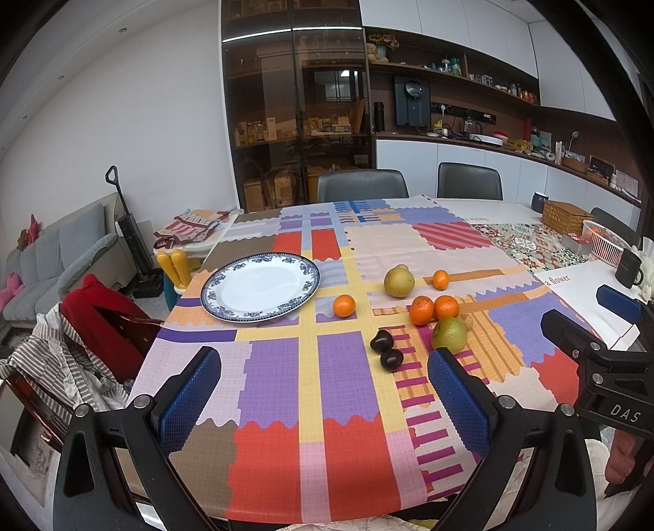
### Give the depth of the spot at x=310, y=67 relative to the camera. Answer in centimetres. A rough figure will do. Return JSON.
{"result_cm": 109}

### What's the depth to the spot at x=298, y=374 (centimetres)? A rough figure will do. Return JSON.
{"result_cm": 29}

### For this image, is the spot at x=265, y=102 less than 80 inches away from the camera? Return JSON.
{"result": true}

